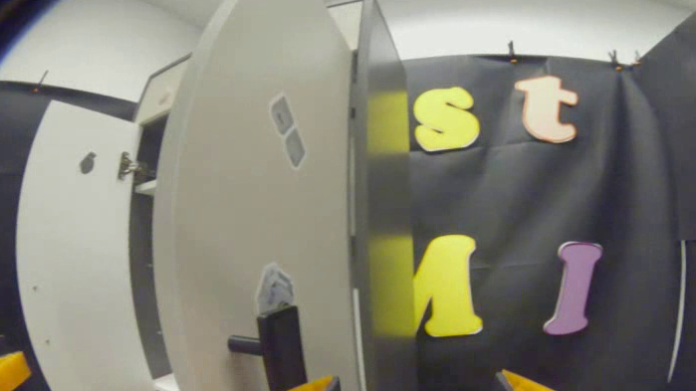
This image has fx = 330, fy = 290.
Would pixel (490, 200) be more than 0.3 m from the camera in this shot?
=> yep
